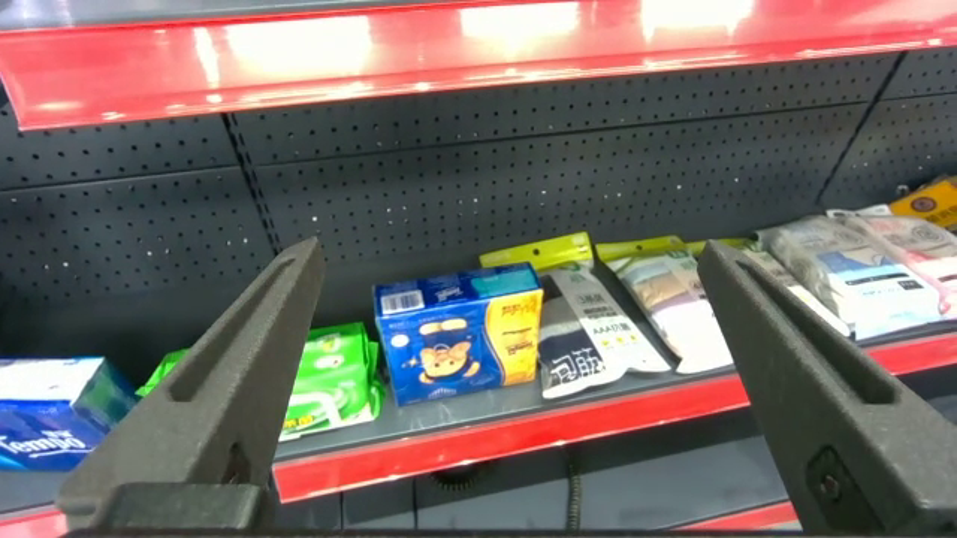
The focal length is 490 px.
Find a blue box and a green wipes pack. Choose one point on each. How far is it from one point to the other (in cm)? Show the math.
Blue box: at (458, 328), depth ≈ 47.5 cm
Green wipes pack: at (323, 393), depth ≈ 46.3 cm
Difference in the image plane ≈ 14.2 cm
Depth difference = 47.5 - 46.3 = 1.2 cm
Distance = √(difference in the image plane² + depth difference²) = √(14.2² + 1.2²) = 14.3 cm
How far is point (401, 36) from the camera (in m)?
0.234
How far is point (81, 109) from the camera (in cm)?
22.1
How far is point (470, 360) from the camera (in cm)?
51.1
